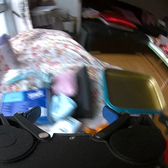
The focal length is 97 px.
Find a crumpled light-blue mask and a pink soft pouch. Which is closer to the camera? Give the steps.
Crumpled light-blue mask: at (62, 108), depth ≈ 21.5 cm
Pink soft pouch: at (64, 84), depth ≈ 27.0 cm
Comparison: 21.5 < 27.0
Closer to the camera: crumpled light-blue mask
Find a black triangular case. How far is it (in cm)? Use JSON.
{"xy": [83, 94], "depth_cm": 25.1}
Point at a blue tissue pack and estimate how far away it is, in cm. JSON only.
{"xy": [23, 102], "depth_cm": 22.5}
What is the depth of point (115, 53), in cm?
116.3
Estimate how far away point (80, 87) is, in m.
0.28
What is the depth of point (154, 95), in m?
0.32
